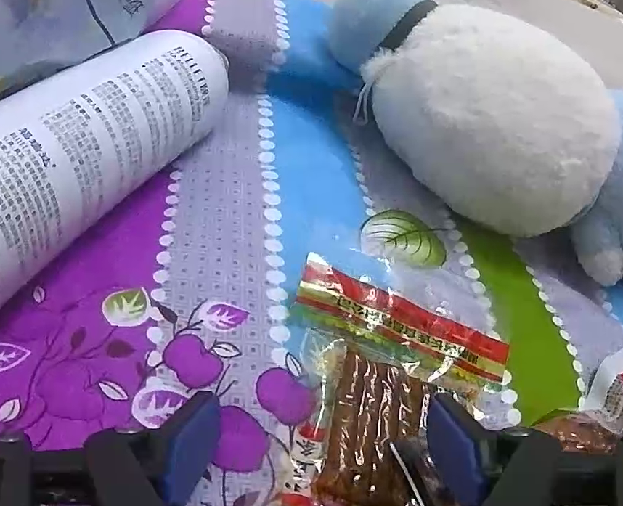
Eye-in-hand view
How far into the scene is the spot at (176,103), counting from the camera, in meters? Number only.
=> 0.212
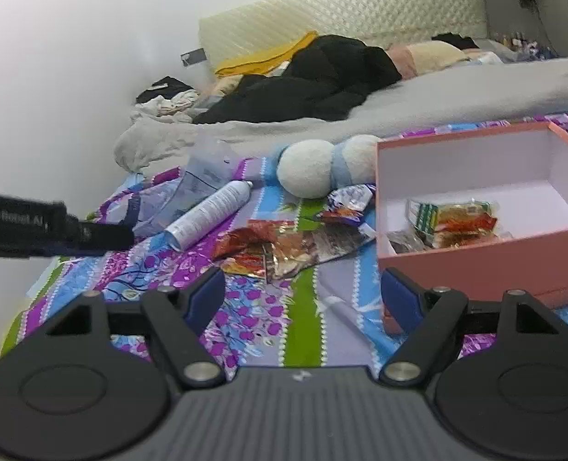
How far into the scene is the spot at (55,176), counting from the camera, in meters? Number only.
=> 1.293
